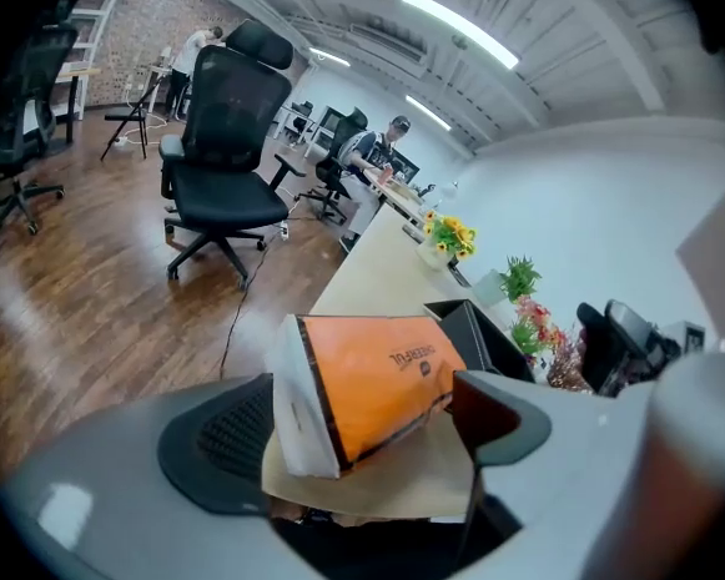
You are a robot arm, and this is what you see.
the depth at the orange box in meters?
0.09 meters
Point to any container.
473,331
